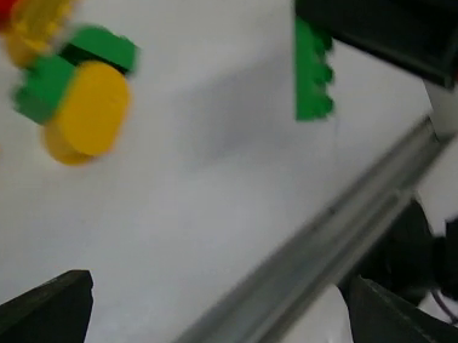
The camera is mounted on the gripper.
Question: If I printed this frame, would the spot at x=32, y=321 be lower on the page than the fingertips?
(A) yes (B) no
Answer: (A) yes

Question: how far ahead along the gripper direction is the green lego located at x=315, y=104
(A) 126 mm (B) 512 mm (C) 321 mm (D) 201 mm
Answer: (A) 126 mm

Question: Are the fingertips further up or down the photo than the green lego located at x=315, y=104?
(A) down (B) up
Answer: (A) down

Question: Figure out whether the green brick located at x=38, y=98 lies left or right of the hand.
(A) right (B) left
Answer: (B) left

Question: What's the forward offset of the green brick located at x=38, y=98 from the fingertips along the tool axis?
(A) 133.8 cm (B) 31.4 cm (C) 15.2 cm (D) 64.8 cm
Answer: (C) 15.2 cm

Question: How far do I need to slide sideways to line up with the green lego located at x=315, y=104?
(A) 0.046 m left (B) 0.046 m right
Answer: (B) 0.046 m right

